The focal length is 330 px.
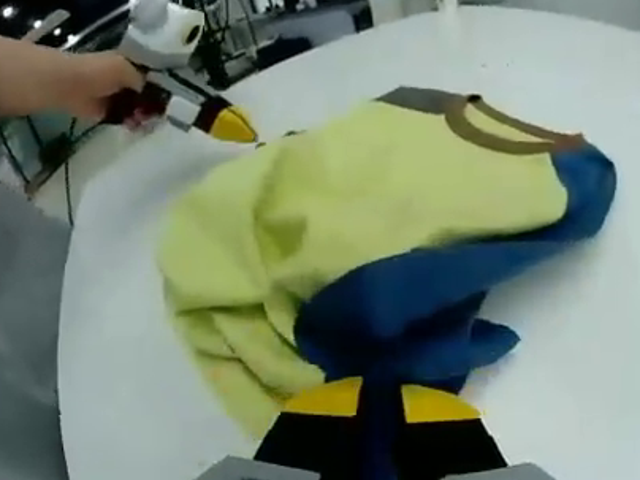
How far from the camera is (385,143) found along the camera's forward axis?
26.2cm

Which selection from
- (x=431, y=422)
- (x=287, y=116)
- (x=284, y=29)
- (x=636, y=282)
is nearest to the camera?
(x=431, y=422)

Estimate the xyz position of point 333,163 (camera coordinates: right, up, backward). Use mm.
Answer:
(9, 56, -246)

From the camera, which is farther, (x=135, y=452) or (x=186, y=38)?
(x=186, y=38)

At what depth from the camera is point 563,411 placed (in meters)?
0.10

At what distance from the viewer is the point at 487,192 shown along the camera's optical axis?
182 mm

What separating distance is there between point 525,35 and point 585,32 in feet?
0.56

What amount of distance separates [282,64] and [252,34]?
4.75 meters

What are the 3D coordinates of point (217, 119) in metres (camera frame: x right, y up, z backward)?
(-0.102, 0.114, -0.301)

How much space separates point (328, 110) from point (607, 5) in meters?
2.47

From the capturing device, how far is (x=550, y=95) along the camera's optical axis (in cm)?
27.0

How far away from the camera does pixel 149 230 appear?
0.32 meters

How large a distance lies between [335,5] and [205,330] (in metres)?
2.43

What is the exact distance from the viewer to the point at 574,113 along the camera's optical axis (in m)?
0.24

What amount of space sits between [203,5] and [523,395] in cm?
349.2

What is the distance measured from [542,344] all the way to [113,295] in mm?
320

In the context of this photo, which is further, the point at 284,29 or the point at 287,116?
the point at 284,29

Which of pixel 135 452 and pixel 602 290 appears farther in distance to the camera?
pixel 135 452

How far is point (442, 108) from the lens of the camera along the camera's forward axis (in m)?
0.29

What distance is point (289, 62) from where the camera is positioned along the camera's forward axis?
671mm

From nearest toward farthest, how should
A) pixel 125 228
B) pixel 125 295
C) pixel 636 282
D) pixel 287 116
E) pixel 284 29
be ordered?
pixel 636 282 → pixel 125 295 → pixel 125 228 → pixel 287 116 → pixel 284 29

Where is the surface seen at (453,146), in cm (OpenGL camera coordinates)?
(10.4, 7.4, -24.1)

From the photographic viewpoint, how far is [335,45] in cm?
68.6
